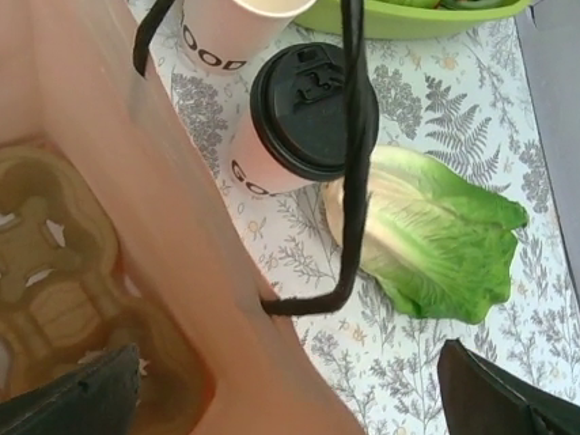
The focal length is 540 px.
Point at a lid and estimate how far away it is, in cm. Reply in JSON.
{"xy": [298, 95], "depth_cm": 33.4}
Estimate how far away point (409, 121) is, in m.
0.514
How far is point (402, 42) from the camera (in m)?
0.521
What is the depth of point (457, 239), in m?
0.414
